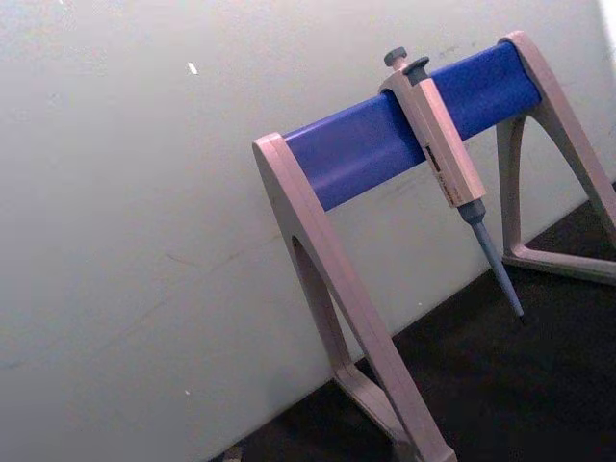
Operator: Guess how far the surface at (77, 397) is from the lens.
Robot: 37.6 centimetres
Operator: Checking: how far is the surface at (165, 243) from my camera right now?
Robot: 38.2 centimetres
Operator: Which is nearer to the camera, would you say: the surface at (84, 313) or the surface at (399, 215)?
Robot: the surface at (84, 313)
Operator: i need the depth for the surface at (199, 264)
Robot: 39.5 centimetres
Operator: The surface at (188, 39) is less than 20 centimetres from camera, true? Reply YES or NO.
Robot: NO
